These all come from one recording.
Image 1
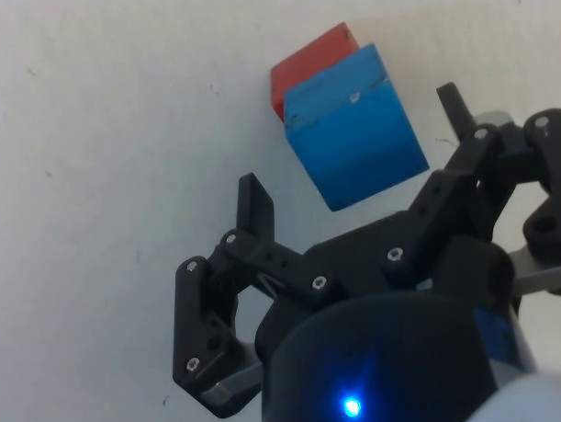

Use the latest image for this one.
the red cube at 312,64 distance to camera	0.29 m
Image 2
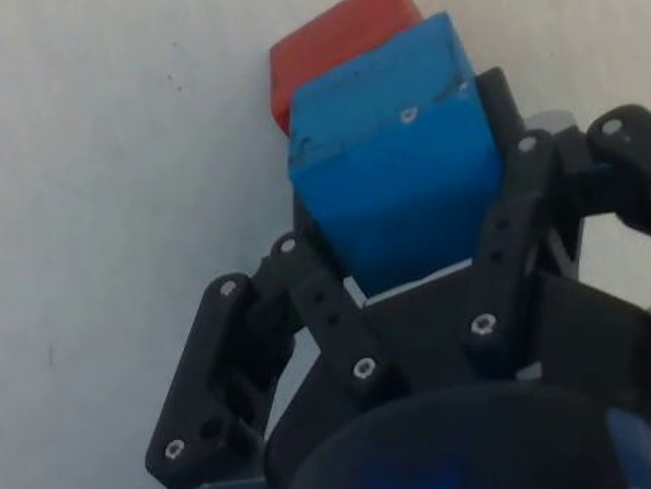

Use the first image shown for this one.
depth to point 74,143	0.36 m
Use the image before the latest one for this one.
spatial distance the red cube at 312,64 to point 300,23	0.03 m
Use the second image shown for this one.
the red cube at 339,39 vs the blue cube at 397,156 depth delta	0.07 m
